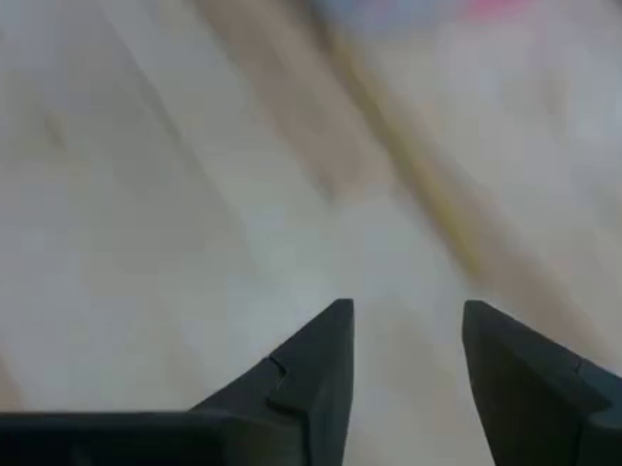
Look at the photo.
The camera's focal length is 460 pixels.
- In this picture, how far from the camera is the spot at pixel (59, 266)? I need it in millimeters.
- About 185mm.
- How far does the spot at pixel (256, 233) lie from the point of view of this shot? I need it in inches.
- About 8.2in.
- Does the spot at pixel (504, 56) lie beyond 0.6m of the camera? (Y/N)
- N.
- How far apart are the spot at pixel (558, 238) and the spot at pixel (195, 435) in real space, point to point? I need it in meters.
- About 0.259m.
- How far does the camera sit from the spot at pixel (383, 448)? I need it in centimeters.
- About 17.8cm.
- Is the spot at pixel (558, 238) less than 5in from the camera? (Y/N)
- N.
